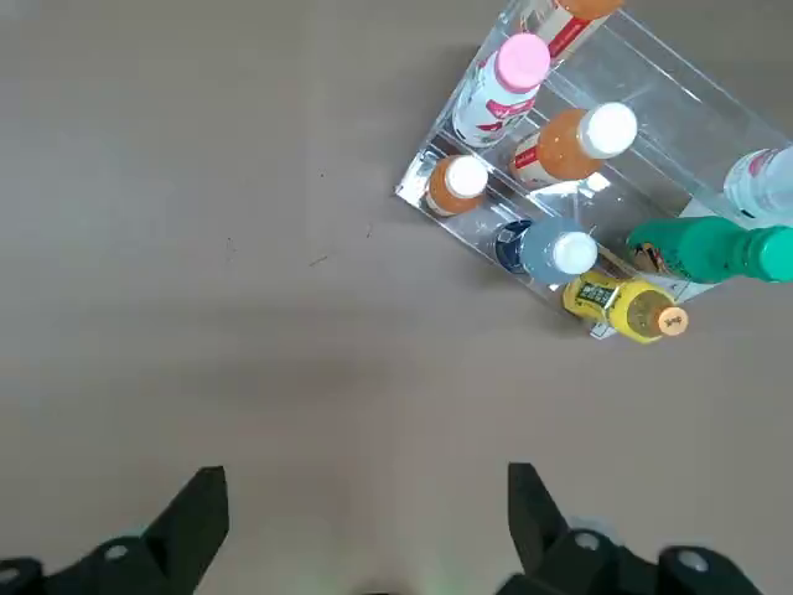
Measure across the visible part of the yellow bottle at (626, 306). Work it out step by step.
Physical size ≈ 5.8 cm
Opposite edges: (617, 328), (638, 279)
Size in pixels = √((638 − 617)² + (328 − 279)²) = 53 px
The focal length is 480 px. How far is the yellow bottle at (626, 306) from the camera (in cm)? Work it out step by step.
Distance from the camera = focal length × physical size / size in pixels = 480 × 5.8 / 53 = 52.5 cm
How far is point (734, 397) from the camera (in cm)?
69.0
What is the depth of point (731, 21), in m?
0.623
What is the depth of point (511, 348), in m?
0.681
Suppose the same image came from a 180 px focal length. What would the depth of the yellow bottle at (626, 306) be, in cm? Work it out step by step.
Distance from the camera = focal length × physical size / size in pixels = 180 × 5.8 / 53 = 19.7 cm
